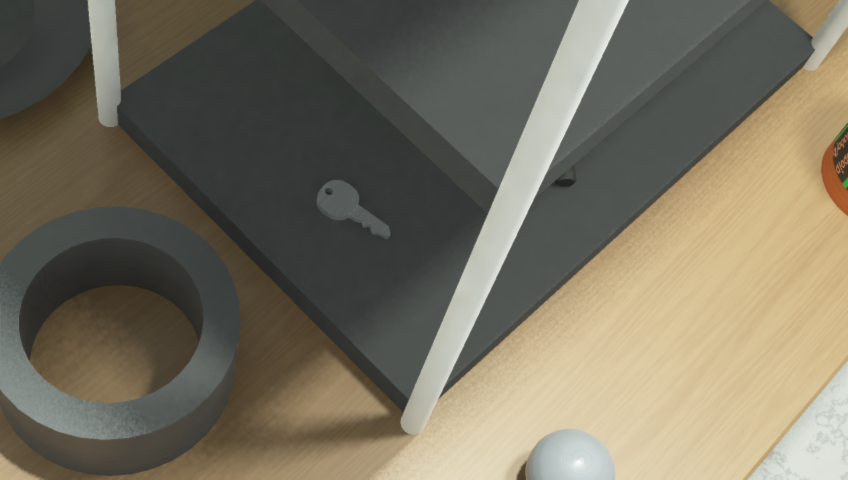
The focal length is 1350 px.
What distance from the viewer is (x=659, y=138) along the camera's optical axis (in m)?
0.70

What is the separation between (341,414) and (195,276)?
94 mm

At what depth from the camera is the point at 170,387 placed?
56.0 cm

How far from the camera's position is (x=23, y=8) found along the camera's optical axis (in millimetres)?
685

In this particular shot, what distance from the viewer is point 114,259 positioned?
23.80 inches

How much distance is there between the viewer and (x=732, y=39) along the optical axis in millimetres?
734

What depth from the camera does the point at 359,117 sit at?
67.2 centimetres

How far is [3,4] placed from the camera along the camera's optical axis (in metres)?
0.69

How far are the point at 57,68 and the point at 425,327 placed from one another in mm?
222

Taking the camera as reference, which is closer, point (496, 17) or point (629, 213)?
point (496, 17)

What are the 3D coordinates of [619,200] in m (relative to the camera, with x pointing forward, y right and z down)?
(0.674, 0.098, -0.020)

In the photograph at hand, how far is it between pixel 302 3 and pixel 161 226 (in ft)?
0.56

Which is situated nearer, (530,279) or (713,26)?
(713,26)

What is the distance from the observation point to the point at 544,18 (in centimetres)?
47.4

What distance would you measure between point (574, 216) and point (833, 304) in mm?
143

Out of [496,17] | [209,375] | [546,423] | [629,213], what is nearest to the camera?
[496,17]

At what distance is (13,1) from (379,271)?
237 millimetres

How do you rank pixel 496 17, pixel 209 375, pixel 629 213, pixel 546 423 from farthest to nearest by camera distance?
pixel 629 213 > pixel 546 423 > pixel 209 375 > pixel 496 17

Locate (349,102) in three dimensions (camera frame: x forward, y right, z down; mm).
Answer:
(675, -37, -69)

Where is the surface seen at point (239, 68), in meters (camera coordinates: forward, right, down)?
(0.674, -0.092, -0.086)

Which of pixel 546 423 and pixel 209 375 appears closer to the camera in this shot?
pixel 209 375

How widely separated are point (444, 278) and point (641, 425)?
116mm

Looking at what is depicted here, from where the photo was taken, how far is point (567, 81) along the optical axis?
14.45 inches
